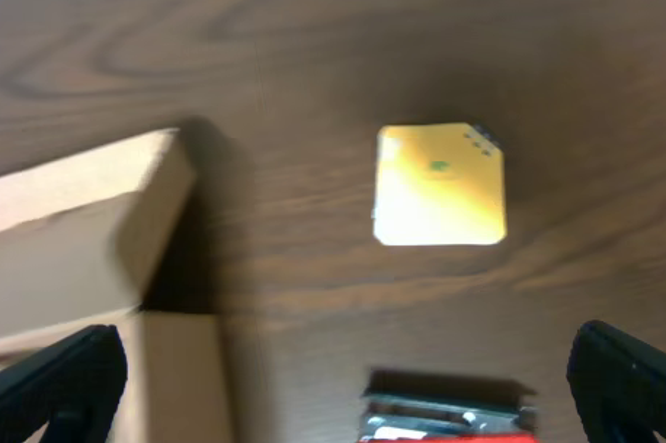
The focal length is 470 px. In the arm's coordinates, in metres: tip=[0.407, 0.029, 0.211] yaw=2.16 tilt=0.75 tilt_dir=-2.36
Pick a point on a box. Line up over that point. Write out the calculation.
Box: at (19, 263)
Spot straight below the gripper: (404, 345)
Error right in the picture ≈ -0.247 m
Error up in the picture ≈ 0.048 m
Picture right, in the arm's axes = (cos(yaw), sin(yaw)) = (cos(2.16), sin(2.16)) = (-0.556, 0.831)
Picture up, in the arm's axes = (-sin(yaw), cos(yaw)) = (-0.831, -0.556)
Move = error right × picture right + error up × picture up = -0.247 × (-0.556, 0.831) + 0.048 × (-0.831, -0.556) = (0.097, -0.232) m
New position = tip + move = (0.407, 0.029) + (0.097, -0.232) = (0.504, -0.203) m
Length of the move = √(0.097² + (-0.232)²) = 0.251 m
Lined up before the move (within 0.02 m)? 0.251 ≥ 0.02, so no
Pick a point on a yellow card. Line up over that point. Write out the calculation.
Yellow card: at (439, 206)
Spot straight below the gripper: (404, 345)
Error right in the picture ≈ 0.025 m
Error up in the picture ≈ 0.087 m
Picture right, in the arm's axes = (cos(yaw), sin(yaw)) = (cos(2.16), sin(2.16)) = (-0.556, 0.831)
Picture up, in the arm's axes = (-sin(yaw), cos(yaw)) = (-0.831, -0.556)
Move = error right × picture right + error up × picture up = 0.025 × (-0.556, 0.831) + 0.087 × (-0.831, -0.556) = (-0.086, -0.028) m
New position = tip + move = (0.407, 0.029) + (-0.086, -0.028) = (0.321, 0.001) m
Length of the move = √((-0.086)² + (-0.028)²) = 0.090 m
Lined up before the move (within 0.02 m)? 0.090 ≥ 0.02, so no
